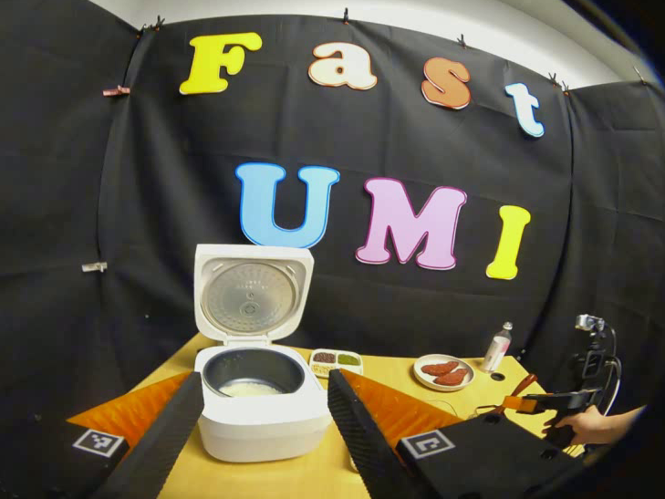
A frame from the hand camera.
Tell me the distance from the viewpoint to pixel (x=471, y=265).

Estimated at 969 mm.

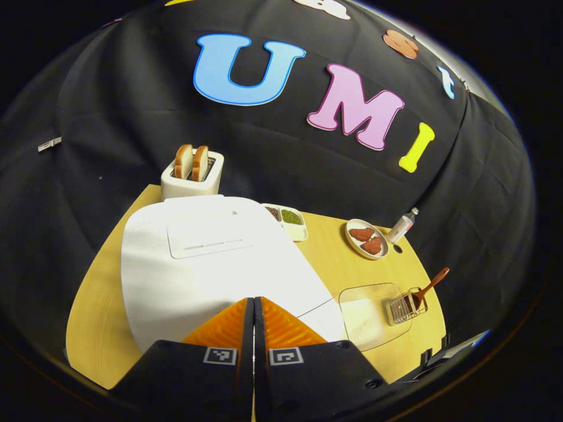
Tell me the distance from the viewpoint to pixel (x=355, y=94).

Estimated at 489 mm.

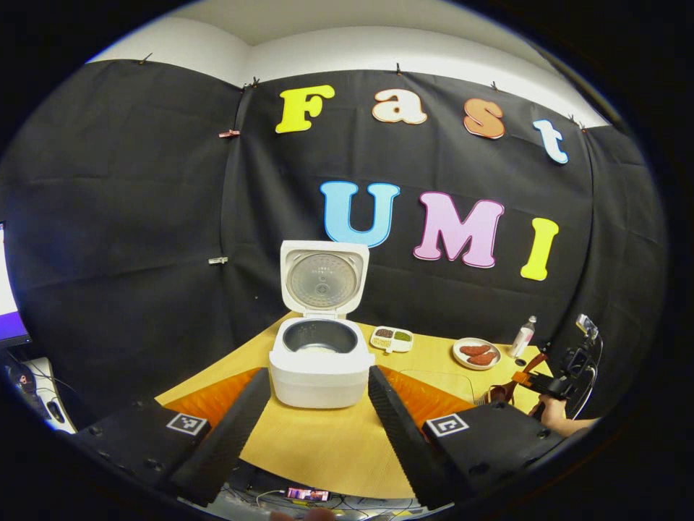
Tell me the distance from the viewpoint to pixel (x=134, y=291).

Estimated at 578 mm.

